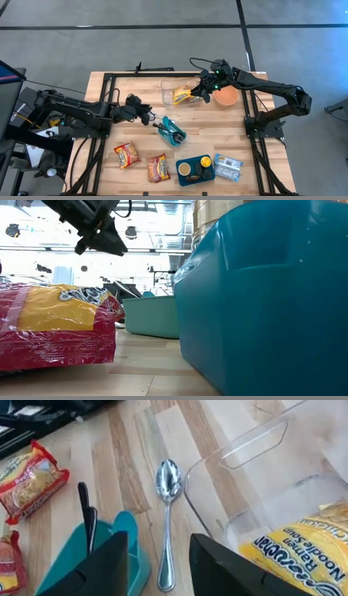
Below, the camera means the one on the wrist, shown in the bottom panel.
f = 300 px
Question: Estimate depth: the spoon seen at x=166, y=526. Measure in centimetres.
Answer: 40.1 cm

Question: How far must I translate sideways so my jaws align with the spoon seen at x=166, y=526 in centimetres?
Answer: Right by 3.5 cm

